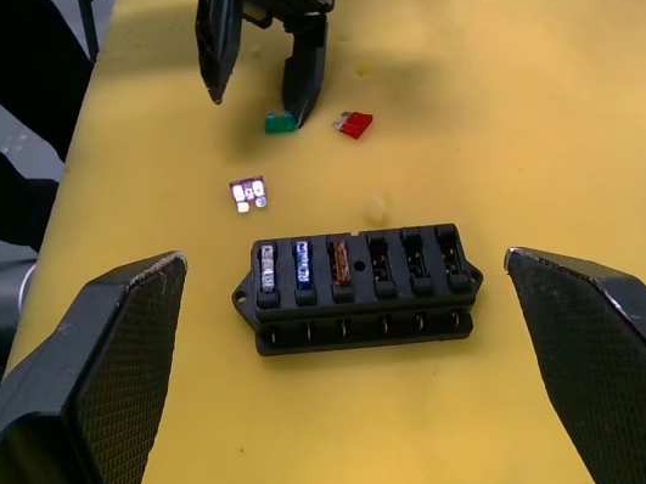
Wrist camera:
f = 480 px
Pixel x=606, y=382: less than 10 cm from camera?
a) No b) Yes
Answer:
b) Yes
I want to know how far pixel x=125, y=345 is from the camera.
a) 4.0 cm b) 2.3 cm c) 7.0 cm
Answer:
c) 7.0 cm
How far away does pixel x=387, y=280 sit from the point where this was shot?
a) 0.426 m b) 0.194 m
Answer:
b) 0.194 m
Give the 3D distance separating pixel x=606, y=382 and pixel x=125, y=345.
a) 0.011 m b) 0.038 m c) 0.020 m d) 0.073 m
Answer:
d) 0.073 m
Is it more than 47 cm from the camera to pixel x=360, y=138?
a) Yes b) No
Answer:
b) No
